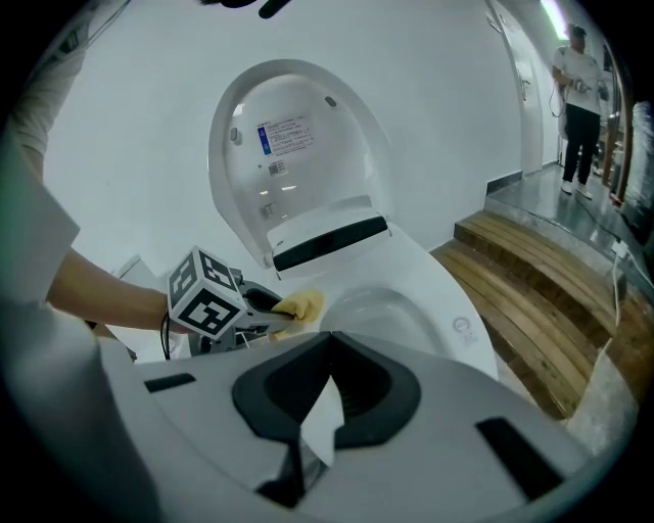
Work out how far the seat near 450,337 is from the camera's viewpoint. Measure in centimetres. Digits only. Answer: 18.3
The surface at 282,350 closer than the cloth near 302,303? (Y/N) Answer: Y
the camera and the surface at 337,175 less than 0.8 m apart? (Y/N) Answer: Y
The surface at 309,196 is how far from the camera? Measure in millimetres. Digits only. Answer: 380
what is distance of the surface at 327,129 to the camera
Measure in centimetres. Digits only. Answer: 32.8
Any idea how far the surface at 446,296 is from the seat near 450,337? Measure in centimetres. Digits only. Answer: 7.2
